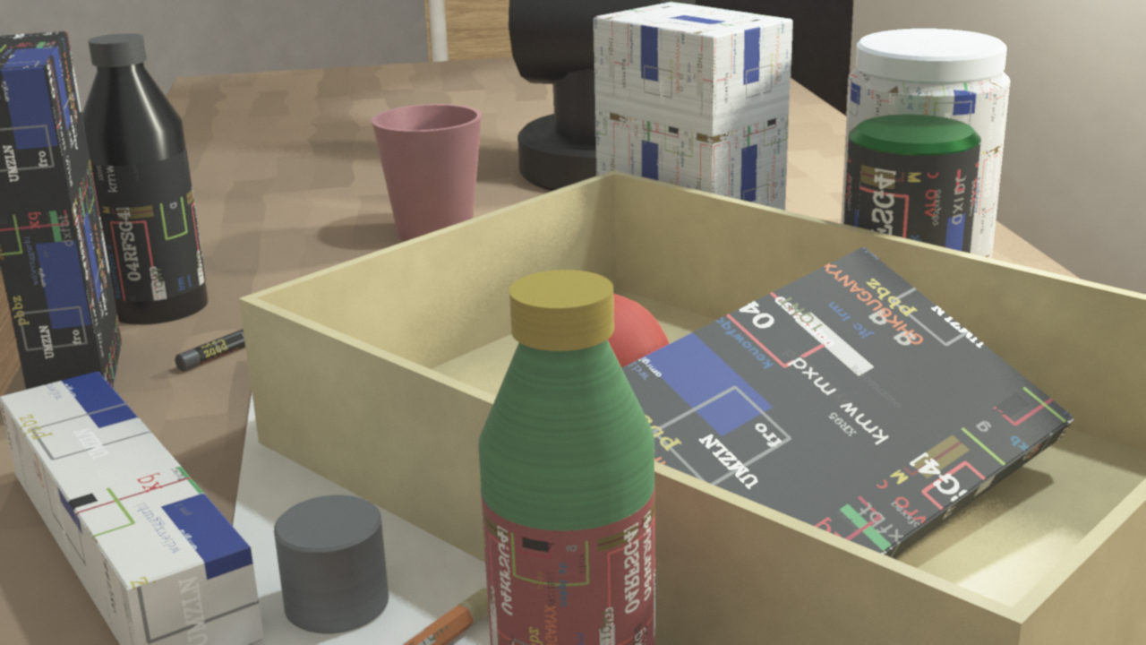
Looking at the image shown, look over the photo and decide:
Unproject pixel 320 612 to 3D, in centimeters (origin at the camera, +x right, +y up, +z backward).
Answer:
(-9.4, -10.7, -49.0)

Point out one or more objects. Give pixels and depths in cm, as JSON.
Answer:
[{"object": "box", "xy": [131, 519], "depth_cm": 49.5}, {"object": "cup", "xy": [429, 165], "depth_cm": 86.8}]

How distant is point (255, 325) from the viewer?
605mm

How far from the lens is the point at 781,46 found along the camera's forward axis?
749 mm

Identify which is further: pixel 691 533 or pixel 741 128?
pixel 741 128

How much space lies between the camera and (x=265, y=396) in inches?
24.35

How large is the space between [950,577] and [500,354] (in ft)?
0.95

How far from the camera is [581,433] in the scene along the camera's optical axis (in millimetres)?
376

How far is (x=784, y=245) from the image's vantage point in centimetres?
70.4

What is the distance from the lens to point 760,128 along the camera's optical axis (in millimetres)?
757

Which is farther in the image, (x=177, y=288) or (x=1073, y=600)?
(x=177, y=288)

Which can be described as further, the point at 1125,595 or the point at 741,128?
the point at 741,128

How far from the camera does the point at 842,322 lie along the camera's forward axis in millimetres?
587

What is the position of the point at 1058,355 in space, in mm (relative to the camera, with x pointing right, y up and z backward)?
(225, -15, -613)

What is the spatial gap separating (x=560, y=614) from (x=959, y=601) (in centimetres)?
11.5

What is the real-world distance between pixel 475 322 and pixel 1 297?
7.964ft

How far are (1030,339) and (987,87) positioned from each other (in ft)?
0.53

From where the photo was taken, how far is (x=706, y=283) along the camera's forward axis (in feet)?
2.46
